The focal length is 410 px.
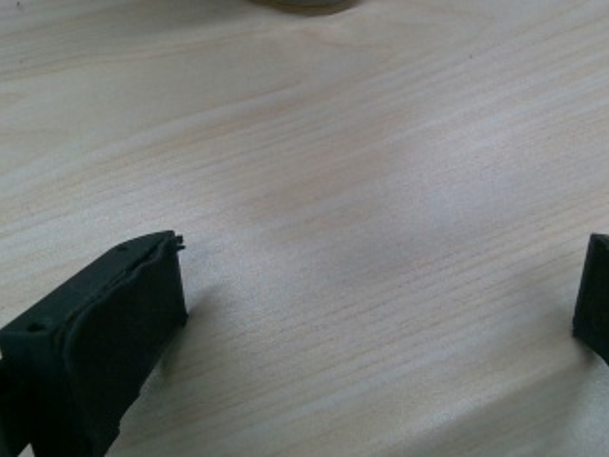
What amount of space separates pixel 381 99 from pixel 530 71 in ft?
0.17

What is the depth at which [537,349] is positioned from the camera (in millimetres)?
93

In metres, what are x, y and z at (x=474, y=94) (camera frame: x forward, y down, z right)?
(0.126, -0.043, 0.054)

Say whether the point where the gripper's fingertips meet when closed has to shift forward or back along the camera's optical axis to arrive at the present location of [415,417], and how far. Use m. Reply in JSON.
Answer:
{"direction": "back", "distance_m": 0.023}

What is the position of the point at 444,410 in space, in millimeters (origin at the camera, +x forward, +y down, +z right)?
(89, 41, 31)

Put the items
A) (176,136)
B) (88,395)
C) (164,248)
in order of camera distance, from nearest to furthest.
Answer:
1. (88,395)
2. (164,248)
3. (176,136)

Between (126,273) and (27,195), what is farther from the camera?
(27,195)

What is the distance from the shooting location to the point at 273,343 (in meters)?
0.10

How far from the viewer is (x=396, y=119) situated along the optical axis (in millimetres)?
124

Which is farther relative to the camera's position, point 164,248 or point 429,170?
point 429,170

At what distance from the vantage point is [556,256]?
0.10 meters

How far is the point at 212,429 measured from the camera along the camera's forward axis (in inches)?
3.65

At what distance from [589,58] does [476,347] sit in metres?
0.11

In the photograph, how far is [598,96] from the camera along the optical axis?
123 mm

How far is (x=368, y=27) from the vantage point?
14.2 cm

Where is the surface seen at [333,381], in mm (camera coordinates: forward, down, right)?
(94, 35, 7)

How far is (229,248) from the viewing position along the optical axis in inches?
4.36

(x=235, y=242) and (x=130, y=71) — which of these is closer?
(x=235, y=242)

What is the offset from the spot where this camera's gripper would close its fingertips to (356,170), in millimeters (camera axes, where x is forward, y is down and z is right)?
(6, -24, -5)

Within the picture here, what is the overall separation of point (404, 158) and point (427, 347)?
0.05 meters

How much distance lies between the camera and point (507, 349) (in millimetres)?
93

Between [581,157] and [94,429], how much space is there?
13.3 centimetres

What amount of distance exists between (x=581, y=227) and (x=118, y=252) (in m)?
0.11

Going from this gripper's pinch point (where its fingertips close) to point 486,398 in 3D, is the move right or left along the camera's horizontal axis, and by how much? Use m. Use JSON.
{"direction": "right", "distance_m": 0.021}

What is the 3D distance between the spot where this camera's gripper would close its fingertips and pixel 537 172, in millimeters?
52

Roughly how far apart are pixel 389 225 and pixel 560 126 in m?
0.06

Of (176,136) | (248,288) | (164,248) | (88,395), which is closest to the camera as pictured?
(88,395)
